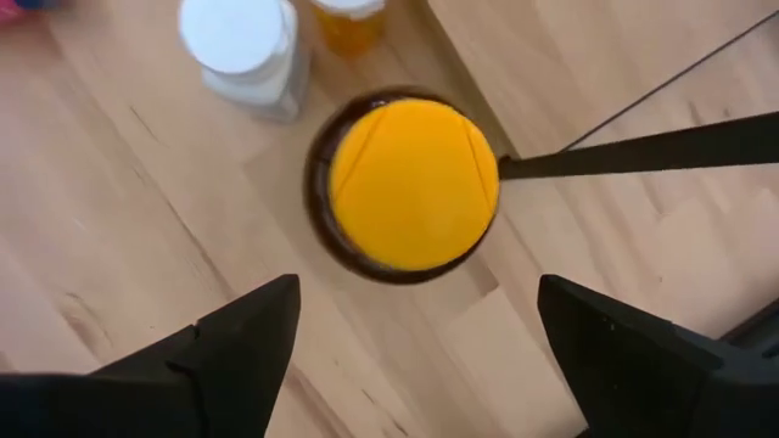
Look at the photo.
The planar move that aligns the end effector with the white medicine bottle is 6.7cm left and 7.1cm up.
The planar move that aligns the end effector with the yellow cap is 0.4cm left and 3.3cm up.
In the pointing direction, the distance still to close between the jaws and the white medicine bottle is 7.0cm.
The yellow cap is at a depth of 10.2cm.
